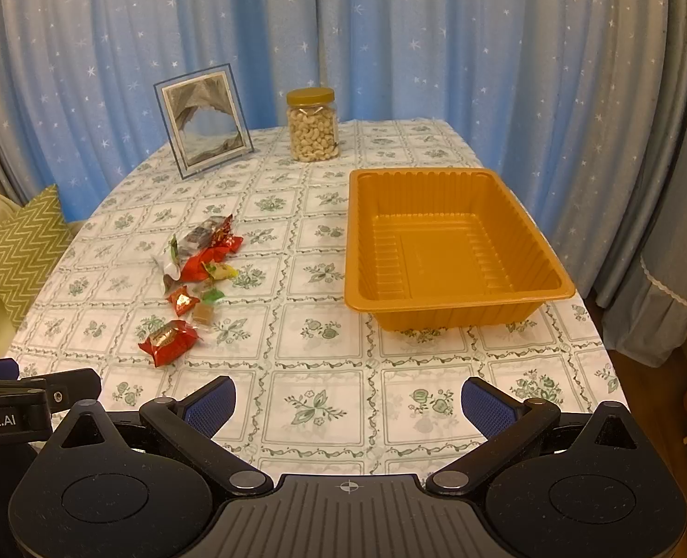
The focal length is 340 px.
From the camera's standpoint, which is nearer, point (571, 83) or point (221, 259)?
point (221, 259)

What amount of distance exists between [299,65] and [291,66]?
0.019 m

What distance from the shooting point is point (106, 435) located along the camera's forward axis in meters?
0.059

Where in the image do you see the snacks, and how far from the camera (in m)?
(197, 273), 0.409 m

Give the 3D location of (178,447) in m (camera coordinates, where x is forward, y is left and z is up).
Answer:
(0.063, 0.036, -0.036)

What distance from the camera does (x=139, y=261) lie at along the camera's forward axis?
18.46 inches

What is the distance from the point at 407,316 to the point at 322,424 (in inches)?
4.82

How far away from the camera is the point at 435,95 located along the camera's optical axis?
83.3 cm

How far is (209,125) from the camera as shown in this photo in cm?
64.4

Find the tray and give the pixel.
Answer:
(447, 295)

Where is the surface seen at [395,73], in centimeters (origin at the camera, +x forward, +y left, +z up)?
(82.1, -13.9, 56.1)

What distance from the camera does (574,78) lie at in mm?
765

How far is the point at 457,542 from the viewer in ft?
0.128

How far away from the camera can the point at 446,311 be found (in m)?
0.304

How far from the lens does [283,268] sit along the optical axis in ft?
1.406

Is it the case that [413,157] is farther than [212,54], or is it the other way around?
[212,54]

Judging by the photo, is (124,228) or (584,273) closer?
(124,228)

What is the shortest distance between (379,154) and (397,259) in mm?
335

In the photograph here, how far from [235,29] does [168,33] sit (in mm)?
196
